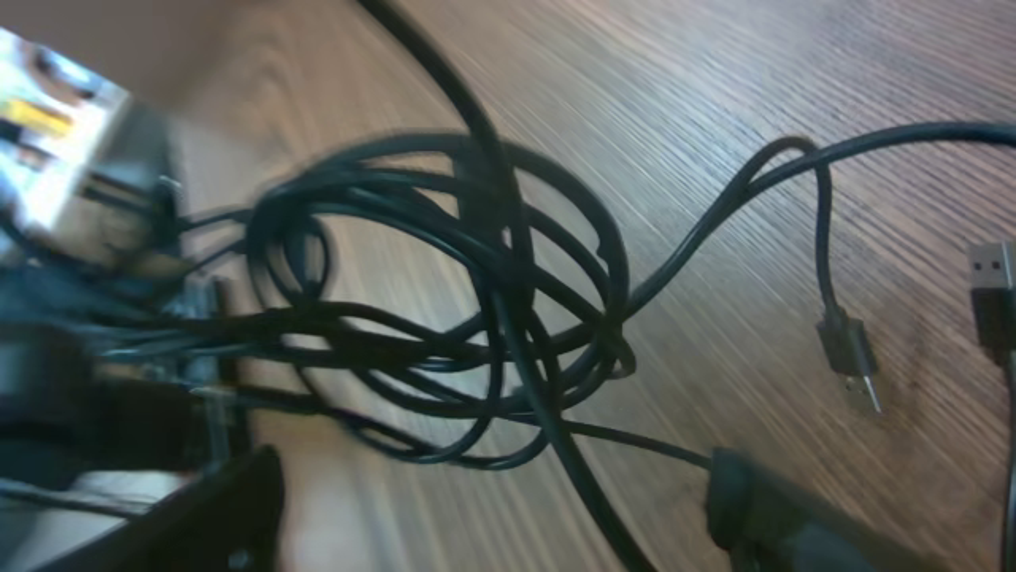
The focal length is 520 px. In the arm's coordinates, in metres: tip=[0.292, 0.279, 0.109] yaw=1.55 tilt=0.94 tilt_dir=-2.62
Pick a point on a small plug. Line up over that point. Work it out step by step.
Small plug: at (842, 331)
Going straight down, the gripper lands at: (694, 471)
Gap right in the image ≈ 0.054 m
Gap up in the image ≈ 0.044 m
Image right, in the arm's axes = (cos(yaw), sin(yaw)) = (cos(1.55), sin(1.55)) = (0.021, 1.000)
Image up, in the arm's axes = (-sin(yaw), cos(yaw)) = (-1.000, 0.021)
Move = gap right * image right + gap up * image up = 0.054 * (0.021, 1.000) + 0.044 * (-1.000, 0.021) = (-0.043, 0.055) m
New position = tip + move = (0.292, 0.279) + (-0.043, 0.055) = (0.249, 0.334) m
Distance to move = sqrt((-0.043)^2 + 0.055^2) = 0.070 m
Lined up before moving (within 0.02 m)? 0.070 >= 0.02, so no
